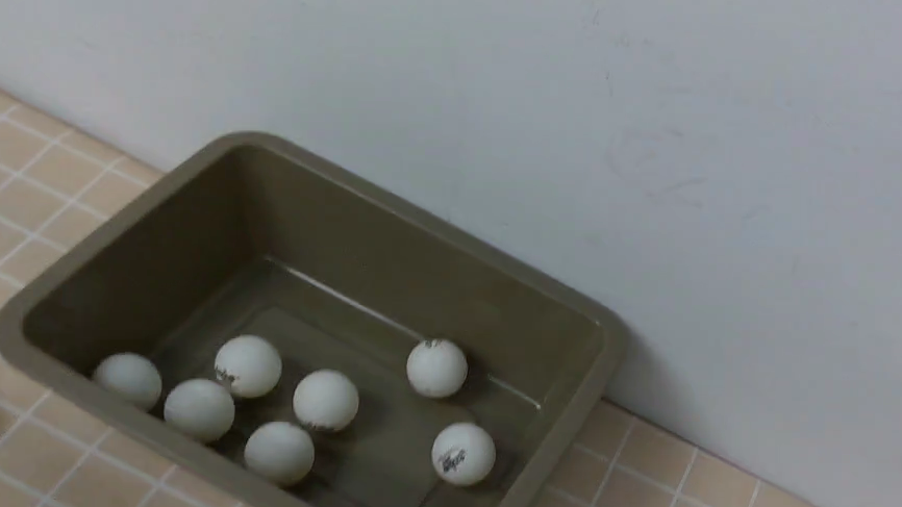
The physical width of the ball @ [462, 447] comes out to 1.5in.
